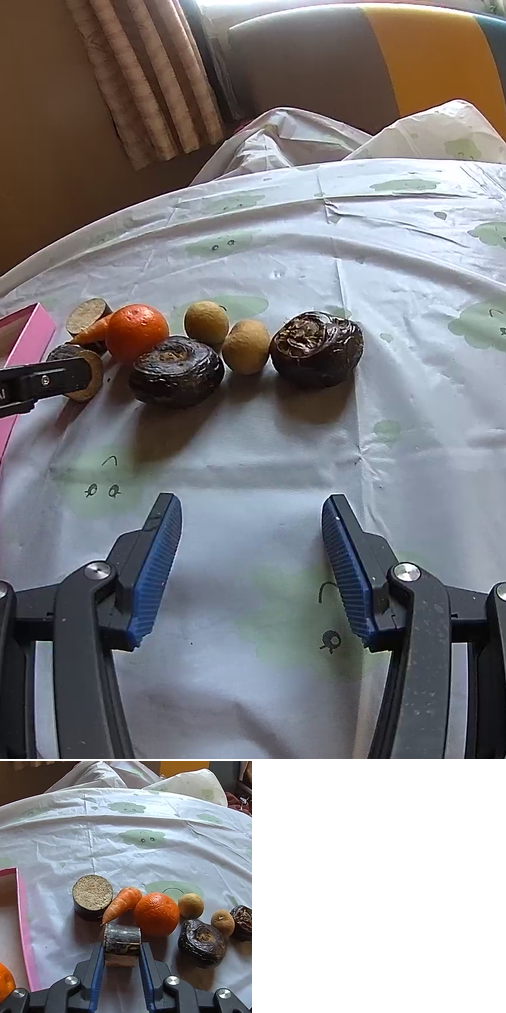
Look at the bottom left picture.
### How long would a straight line from the carrot @ (x=122, y=903) to the pink tray @ (x=22, y=907) be, in cm? Number only.
8.6

### Give me the width of the carrot @ (x=122, y=903), please. (in cm) Number only.
1.5

### How far from the camera would you say the dark stub @ (x=122, y=940) is, in cm? Number only.
11.3

